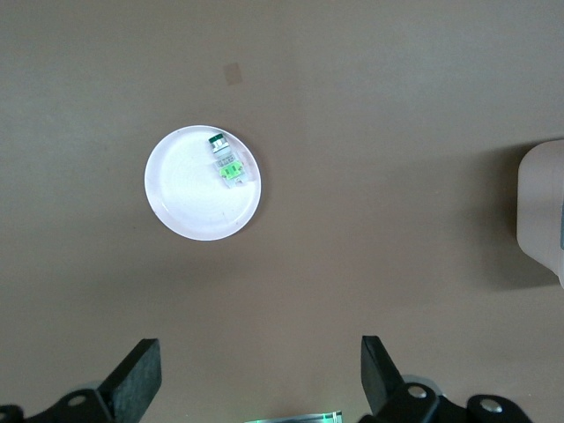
My hand camera: how far up or down to the plate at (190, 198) from my aim? [cm] Tell me briefly.
5.4 cm up in the tool frame.
Going 90 cm along the direction the fingers point: short of the plate still?
no
how far sideways is the plate from the tool tip
[cm] Reply in plain English.
14.5 cm to the left to line up with the plate.
